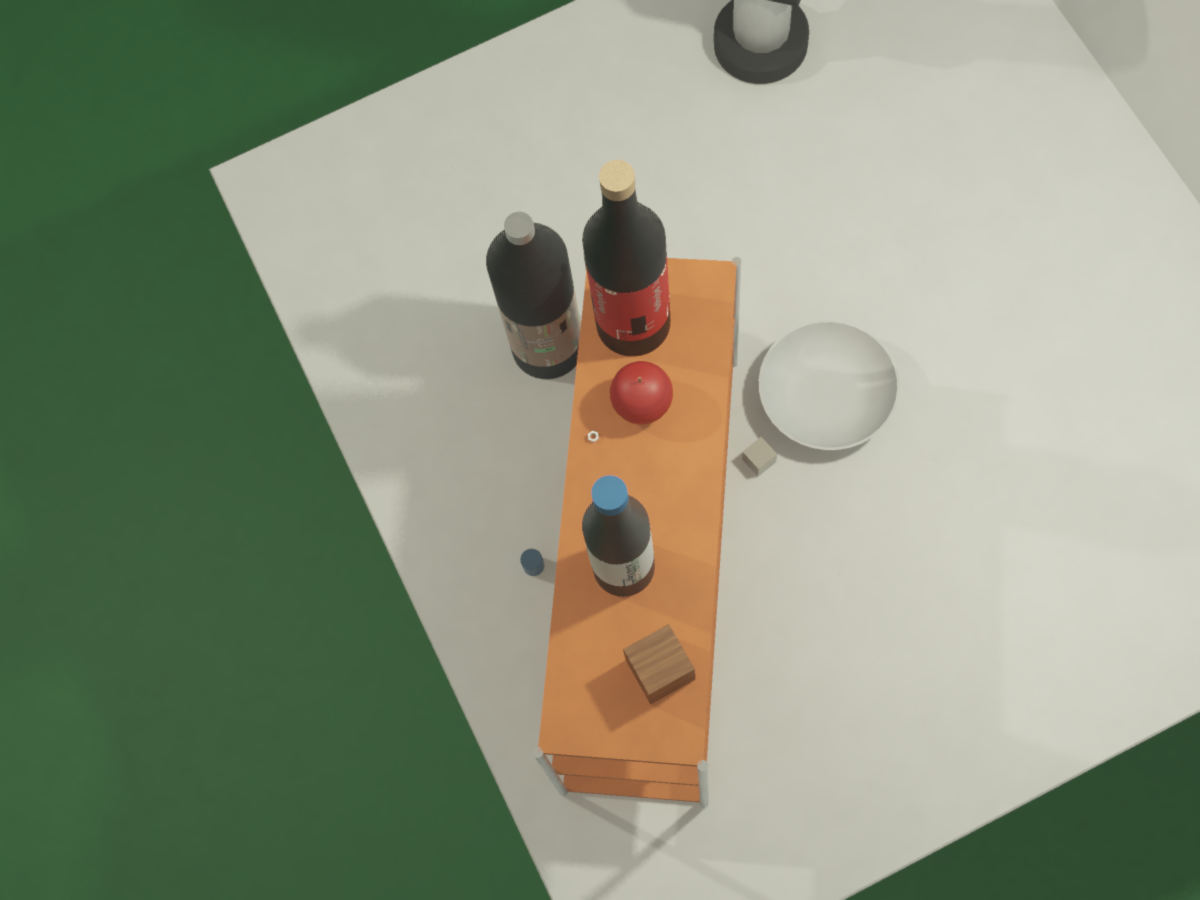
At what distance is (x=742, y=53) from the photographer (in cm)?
199.7

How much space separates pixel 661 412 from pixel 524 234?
23.8cm

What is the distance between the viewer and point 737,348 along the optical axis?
184.7cm

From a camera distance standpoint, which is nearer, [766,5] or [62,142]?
[766,5]

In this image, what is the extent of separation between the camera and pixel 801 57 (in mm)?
2006

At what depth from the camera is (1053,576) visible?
1.79 meters

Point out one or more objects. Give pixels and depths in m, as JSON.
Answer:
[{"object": "block", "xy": [659, 664], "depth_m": 1.457}]

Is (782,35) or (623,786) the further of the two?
(782,35)

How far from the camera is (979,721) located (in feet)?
5.70

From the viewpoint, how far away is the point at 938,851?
92.50 inches

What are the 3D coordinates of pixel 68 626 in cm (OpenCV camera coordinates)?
(-84.8, 28.1, 255.3)

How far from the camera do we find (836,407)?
73.44 inches

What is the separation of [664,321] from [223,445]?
50.00 inches

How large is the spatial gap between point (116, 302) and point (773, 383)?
4.473ft

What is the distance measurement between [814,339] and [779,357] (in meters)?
0.05

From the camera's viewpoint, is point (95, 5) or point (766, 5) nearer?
point (766, 5)

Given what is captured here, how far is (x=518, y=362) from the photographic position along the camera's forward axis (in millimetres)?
1894

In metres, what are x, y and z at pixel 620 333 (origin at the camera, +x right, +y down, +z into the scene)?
(0.020, -0.114, 1.562)
